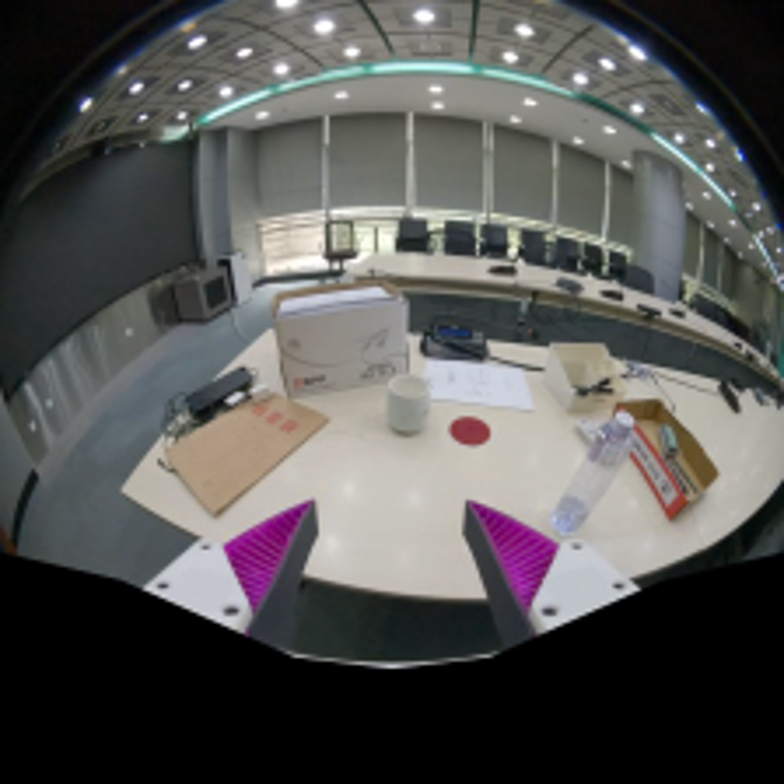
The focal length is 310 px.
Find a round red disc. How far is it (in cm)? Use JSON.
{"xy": [470, 432], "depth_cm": 65.1}
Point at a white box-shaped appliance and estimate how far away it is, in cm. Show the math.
Position in the image: (348, 337)
Opposite edges: (278, 346), (403, 330)
Size in pixels = sqrt((403 - 278)**2 + (346 - 330)**2) = 126 px
True size ~ 29.9 cm
Depth = focal length * true size / size in pixels = 310 * 29.9 / 126 = 73.6 cm
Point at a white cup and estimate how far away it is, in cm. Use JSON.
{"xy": [407, 397], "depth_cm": 58.9}
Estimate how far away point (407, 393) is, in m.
0.667
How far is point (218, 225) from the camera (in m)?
3.535
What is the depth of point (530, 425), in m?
0.666
